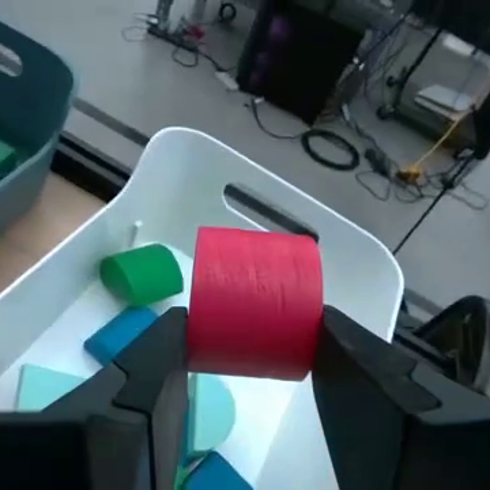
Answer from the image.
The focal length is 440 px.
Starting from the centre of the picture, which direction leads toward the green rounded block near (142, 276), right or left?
left
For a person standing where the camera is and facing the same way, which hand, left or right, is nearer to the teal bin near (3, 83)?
left
